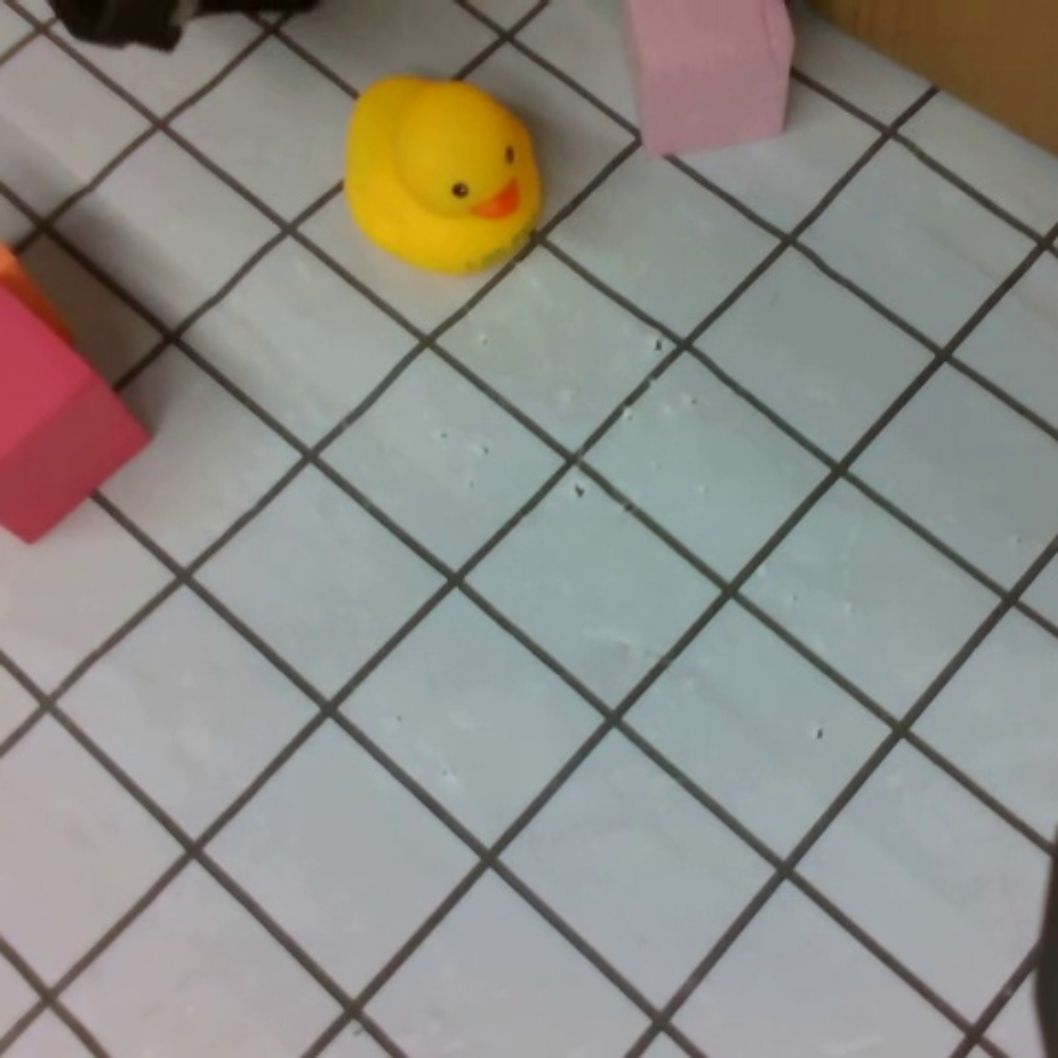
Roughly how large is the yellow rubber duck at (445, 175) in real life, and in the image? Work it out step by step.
True size ≈ 4.6 cm
Opposite edges: (347, 169), (539, 182)
Size in the image = √((539 − 347)² + (182 − 169)²) = 192 px
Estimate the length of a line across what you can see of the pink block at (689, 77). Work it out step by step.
True size ≈ 3.6 cm
Opposite edges: (635, 77), (787, 77)
Size in the image = 787 − 635 = 152 px
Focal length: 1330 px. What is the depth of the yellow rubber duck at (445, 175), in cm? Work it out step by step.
Depth = focal length × true size ÷ size in the image = 1330 × 4.6 ÷ 192 = 31.9 cm
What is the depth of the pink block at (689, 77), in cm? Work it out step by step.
Depth = focal length × true size ÷ size in the image = 1330 × 3.6 ÷ 152 = 31.5 cm
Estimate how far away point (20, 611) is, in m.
0.302
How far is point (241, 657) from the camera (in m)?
0.297
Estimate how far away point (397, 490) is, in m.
0.310
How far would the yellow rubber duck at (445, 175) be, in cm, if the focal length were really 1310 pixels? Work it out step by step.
Depth = focal length × true size ÷ size in the image = 1310 × 4.6 ÷ 192 = 31.4 cm
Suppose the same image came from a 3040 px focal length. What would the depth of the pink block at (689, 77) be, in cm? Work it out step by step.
Depth = focal length × true size ÷ size in the image = 3040 × 3.6 ÷ 152 = 72.0 cm
